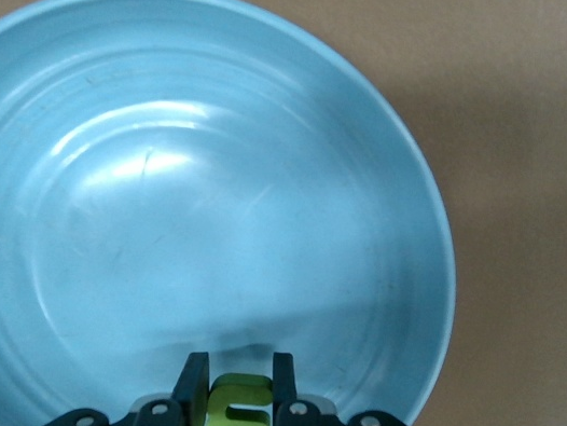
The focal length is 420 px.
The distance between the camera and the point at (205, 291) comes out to sixteen centimetres.
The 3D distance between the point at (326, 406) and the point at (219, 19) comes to twelve centimetres.
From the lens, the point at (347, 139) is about fourteen centimetres away.
